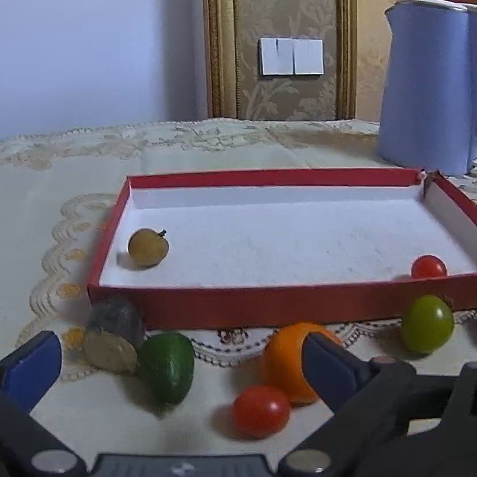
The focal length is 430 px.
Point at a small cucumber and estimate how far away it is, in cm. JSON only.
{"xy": [166, 356], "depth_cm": 20.5}
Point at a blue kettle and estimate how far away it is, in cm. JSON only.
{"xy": [434, 120], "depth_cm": 46.5}
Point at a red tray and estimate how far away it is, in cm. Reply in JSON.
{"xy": [266, 246], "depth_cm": 34.1}
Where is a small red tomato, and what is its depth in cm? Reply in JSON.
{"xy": [263, 408], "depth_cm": 18.1}
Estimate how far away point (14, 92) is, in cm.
90.1
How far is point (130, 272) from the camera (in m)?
0.315
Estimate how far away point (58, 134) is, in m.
0.700
